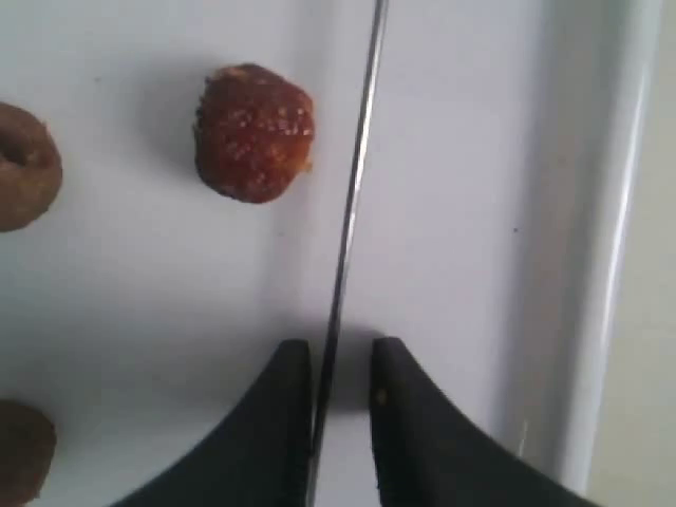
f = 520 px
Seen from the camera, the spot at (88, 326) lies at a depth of 0.124 m.
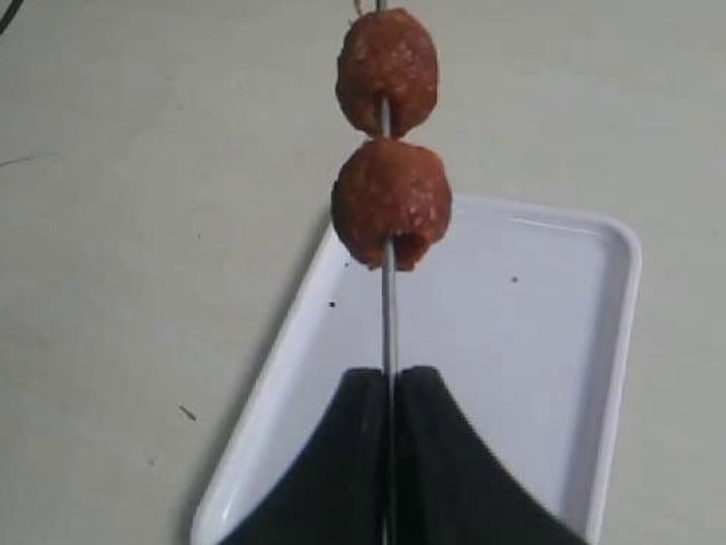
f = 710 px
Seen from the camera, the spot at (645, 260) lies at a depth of 0.417 m.
